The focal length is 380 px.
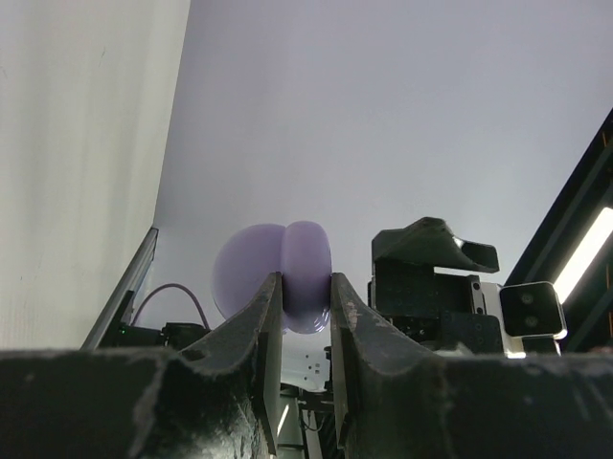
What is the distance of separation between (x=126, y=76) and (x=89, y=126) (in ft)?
0.296

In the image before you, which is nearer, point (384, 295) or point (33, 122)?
point (33, 122)

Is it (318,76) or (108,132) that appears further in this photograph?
(318,76)

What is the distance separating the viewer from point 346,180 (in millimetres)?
812

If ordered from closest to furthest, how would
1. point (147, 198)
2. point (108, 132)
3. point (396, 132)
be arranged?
point (108, 132)
point (147, 198)
point (396, 132)

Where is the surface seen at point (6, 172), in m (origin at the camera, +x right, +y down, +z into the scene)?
(-0.158, -0.029, 0.191)

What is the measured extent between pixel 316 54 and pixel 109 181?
0.469 meters

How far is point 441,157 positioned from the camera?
822 mm

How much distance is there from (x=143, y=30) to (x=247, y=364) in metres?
0.412

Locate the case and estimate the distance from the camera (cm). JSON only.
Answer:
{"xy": [306, 258], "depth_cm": 14.3}

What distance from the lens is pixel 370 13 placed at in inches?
26.59

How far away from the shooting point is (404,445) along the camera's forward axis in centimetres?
4.8

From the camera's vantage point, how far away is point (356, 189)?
82.5 cm

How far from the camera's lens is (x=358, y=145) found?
2.563 feet

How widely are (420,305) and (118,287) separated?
0.472 meters

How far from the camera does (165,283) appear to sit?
0.855m

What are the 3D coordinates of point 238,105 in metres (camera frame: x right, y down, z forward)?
(-0.140, -0.235, 0.711)

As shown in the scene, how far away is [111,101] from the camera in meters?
0.326
